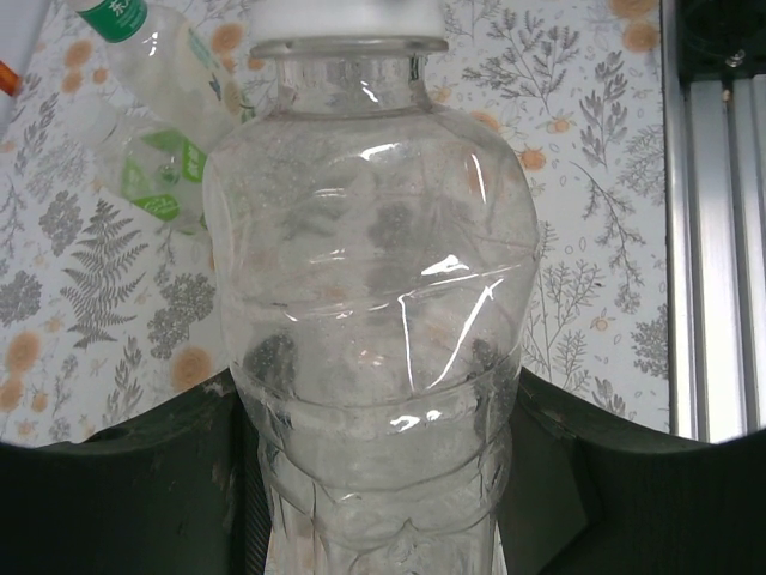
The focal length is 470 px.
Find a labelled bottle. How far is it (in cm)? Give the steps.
Position in the image: (150, 167)
Edges: (123, 198), (166, 124)
Apparent size = sqrt((166 - 123)**2 + (198 - 124)**2) = 86 px
Real size ~ 6.4 cm
Distance = focal length * real size / apparent size = 470 * 6.4 / 86 = 35.0 cm
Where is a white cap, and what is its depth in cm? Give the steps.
Position in the image: (91, 116)
Edges: (77, 138), (105, 100)
Apparent size = sqrt((105 - 77)**2 + (138 - 100)**2) = 47 px
Real size ~ 3.0 cm
Distance = focal length * real size / apparent size = 470 * 3.0 / 47 = 30.0 cm
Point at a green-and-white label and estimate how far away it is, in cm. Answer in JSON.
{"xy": [115, 18], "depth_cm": 31.3}
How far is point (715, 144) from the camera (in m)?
0.360
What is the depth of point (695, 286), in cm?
33.7
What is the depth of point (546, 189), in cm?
38.1
